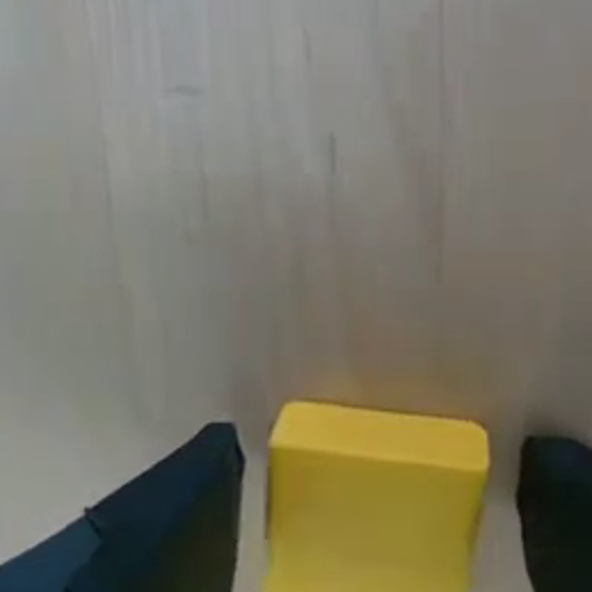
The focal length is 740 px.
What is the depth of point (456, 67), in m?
0.09
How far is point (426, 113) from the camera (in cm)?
9.4
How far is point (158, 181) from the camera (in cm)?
10.4
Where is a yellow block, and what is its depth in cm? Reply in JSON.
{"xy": [378, 474], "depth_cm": 9.0}
